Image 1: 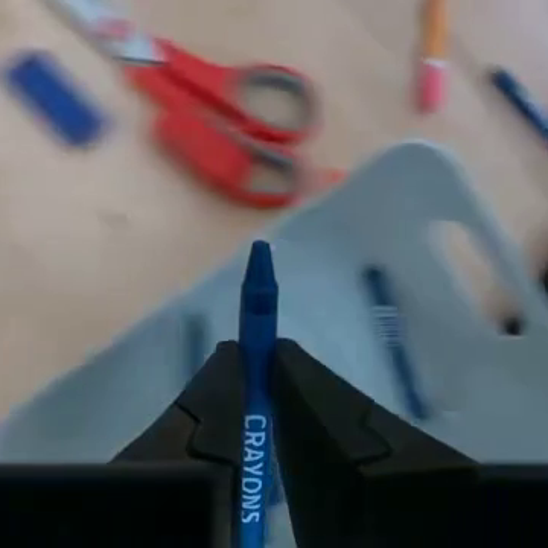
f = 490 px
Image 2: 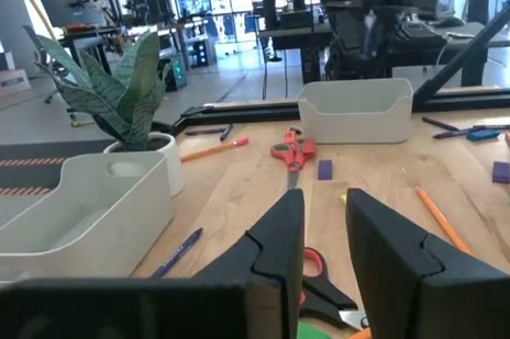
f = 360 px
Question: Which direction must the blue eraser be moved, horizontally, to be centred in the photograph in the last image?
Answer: Left.

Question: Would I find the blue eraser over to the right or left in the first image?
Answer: Left.

